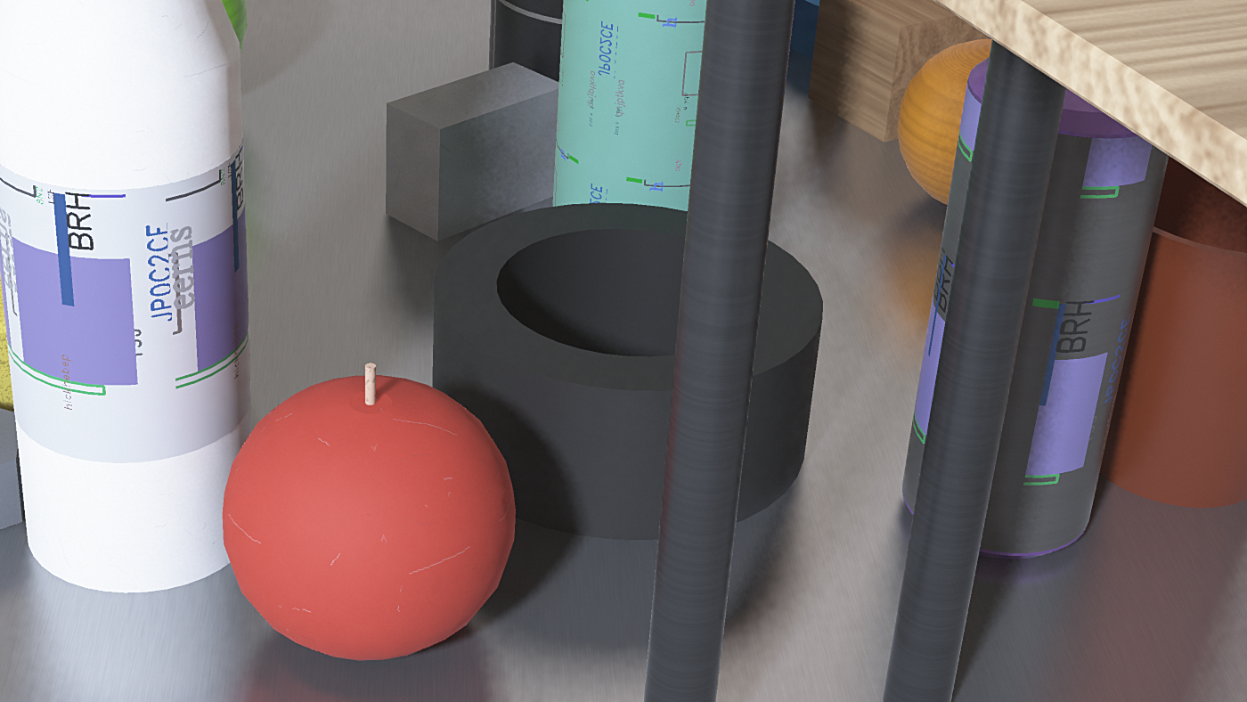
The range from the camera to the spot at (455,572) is 476 mm.
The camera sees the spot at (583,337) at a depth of 630 mm.
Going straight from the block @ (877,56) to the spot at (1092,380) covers 289 mm.
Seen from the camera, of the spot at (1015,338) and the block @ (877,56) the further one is the block @ (877,56).
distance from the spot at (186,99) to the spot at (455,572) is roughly 126 mm
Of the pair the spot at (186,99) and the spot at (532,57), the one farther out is the spot at (532,57).
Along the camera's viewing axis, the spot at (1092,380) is 531 mm out.
